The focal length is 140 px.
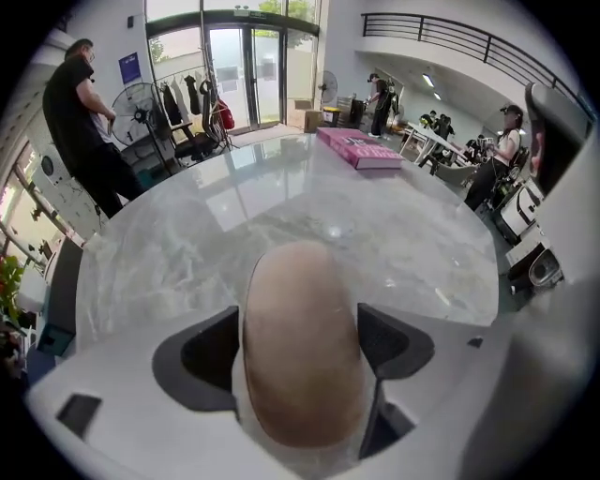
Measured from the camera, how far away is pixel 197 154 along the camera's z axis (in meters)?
1.335

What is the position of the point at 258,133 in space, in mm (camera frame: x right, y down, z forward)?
(-916, -2335, 2621)

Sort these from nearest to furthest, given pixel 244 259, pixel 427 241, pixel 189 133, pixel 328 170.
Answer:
pixel 244 259 < pixel 427 241 < pixel 328 170 < pixel 189 133

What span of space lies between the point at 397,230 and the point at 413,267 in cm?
6.3

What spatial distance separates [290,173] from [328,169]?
84mm

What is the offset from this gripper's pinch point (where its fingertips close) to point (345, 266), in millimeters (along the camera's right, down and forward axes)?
(45, -22, 49)

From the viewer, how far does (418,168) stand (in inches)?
13.54

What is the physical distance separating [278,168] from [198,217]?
18.2cm

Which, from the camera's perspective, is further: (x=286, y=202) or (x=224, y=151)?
(x=224, y=151)

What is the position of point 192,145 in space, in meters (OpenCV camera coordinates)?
(-1.212, -1.063, 1.197)

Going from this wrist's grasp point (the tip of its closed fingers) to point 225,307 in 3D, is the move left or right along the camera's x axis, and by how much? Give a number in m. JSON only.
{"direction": "left", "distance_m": 0.085}

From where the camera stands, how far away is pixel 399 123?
337.5 cm

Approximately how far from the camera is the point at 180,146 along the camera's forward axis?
4.044 feet

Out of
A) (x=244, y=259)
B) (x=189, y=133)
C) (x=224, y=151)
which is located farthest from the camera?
(x=224, y=151)

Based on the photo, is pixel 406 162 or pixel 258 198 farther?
pixel 406 162

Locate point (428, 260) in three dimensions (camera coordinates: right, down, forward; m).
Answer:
(0.188, 0.030, 0.164)

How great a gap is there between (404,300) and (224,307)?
199 mm

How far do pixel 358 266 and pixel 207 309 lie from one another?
0.175 metres

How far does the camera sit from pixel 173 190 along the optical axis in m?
0.236

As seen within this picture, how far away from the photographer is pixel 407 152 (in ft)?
8.954

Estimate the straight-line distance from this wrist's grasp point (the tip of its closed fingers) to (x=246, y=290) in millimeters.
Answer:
71

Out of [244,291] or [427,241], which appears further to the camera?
[427,241]

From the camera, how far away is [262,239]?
0.577 ft

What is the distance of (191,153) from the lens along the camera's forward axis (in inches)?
49.42

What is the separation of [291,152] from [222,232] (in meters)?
0.268

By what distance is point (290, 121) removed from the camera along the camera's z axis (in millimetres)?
2832
